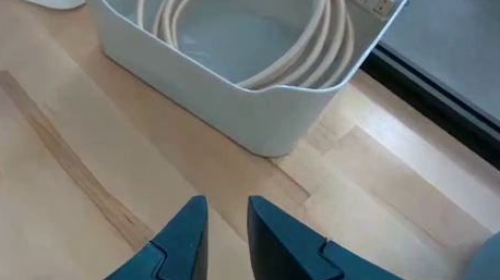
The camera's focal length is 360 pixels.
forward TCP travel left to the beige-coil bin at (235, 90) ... 110 mm
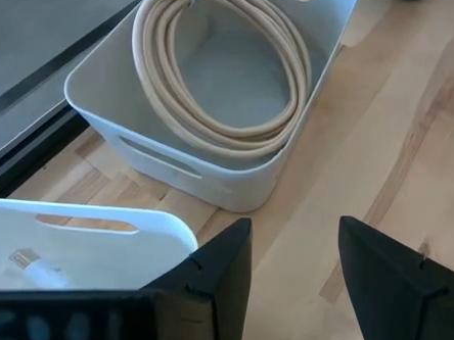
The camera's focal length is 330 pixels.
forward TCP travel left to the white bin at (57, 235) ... 66 mm
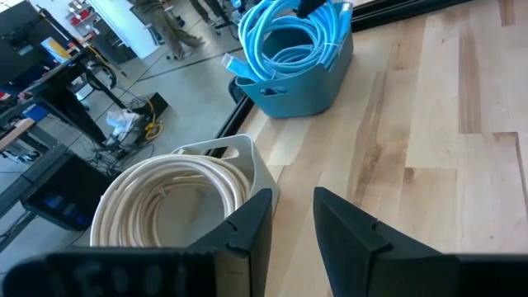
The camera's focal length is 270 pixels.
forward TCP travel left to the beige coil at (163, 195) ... 180 mm
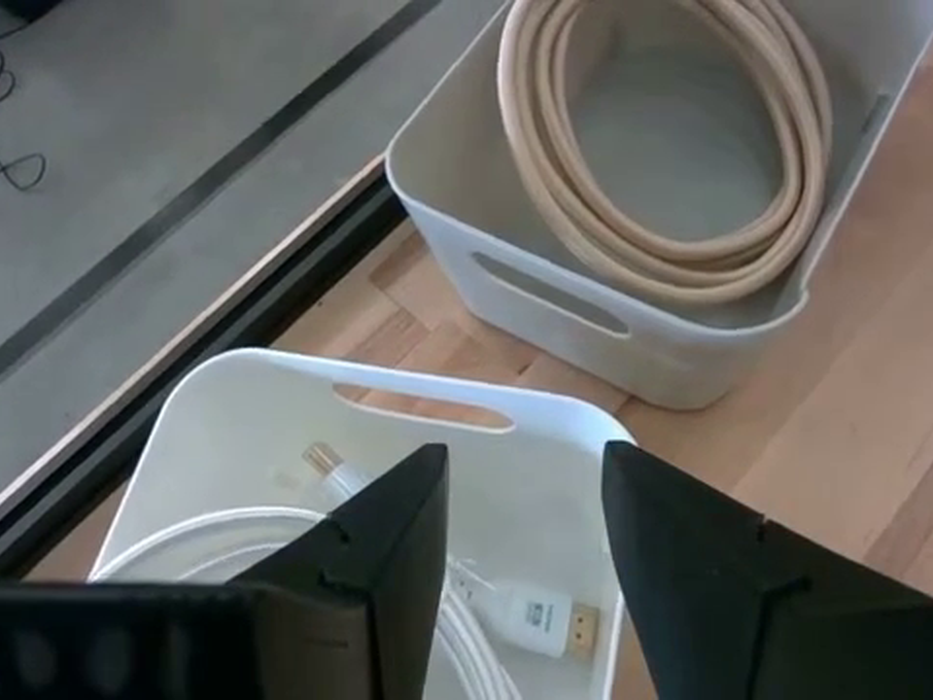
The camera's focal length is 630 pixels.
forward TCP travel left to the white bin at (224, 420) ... 84 mm
